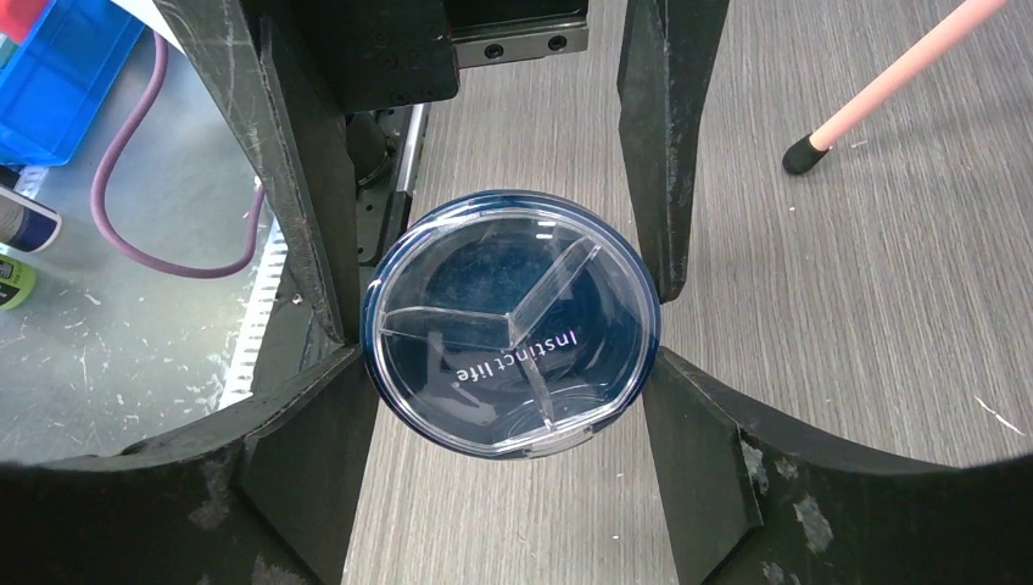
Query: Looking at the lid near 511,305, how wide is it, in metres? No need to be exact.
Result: 0.07 m.
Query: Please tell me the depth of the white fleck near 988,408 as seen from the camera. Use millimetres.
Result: 280 mm.
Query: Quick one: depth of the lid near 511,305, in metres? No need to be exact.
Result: 0.13 m.
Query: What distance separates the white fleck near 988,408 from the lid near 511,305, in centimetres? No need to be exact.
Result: 30 cm.
